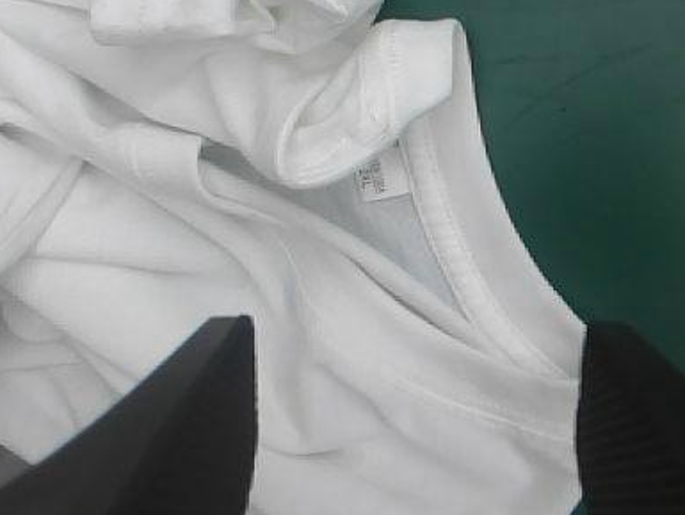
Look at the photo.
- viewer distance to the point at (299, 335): 27.4 centimeters
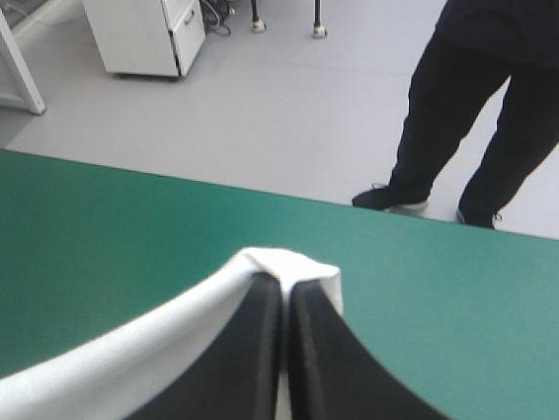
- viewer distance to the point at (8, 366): 60.8 centimeters
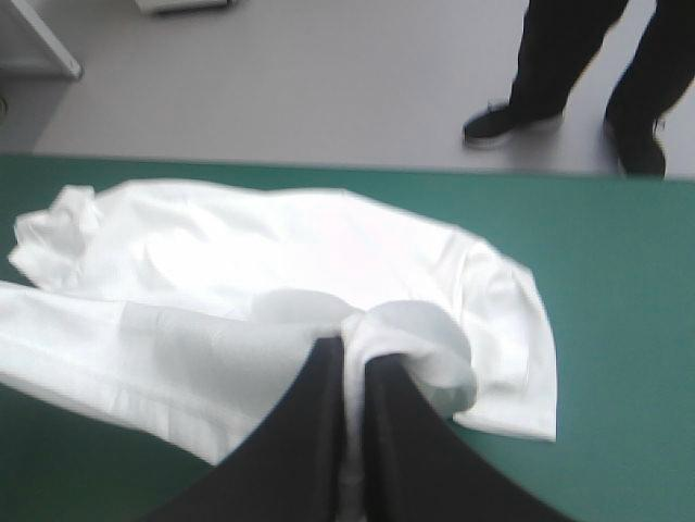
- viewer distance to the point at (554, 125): 145.4 centimeters
